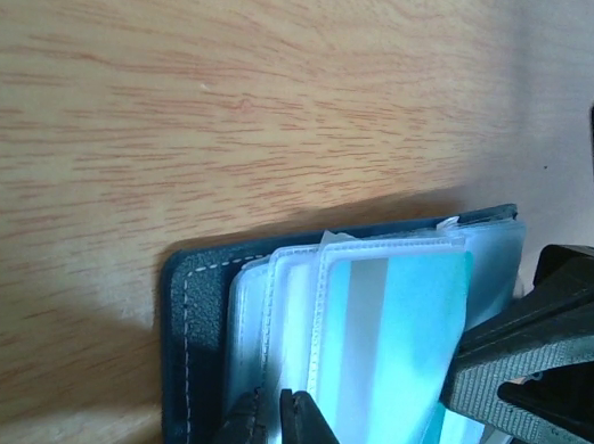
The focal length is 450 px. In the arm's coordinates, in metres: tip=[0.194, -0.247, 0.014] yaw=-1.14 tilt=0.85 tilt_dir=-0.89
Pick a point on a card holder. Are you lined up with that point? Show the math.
Card holder: pixel (197, 276)
Spot straight below the gripper: (274, 416)
Error right in the picture ≈ -0.015 m
Error up in the picture ≈ 0.034 m
Picture right, in the arm's axes = (cos(yaw), sin(yaw)) = (cos(-1.14), sin(-1.14)) = (0.418, -0.909)
Picture up, in the arm's axes = (-sin(yaw), cos(yaw)) = (0.909, 0.418)
Move = error right × picture right + error up × picture up = -0.015 × (0.418, -0.909) + 0.034 × (0.909, 0.418) = (0.025, 0.028) m
Target = tip + move = (0.194, -0.247) + (0.025, 0.028) = (0.219, -0.219) m
Distance to move = √(0.025² + 0.028²) = 0.038 m
Lined up (within 0.02 m)? 0.038 ≥ 0.02, so no
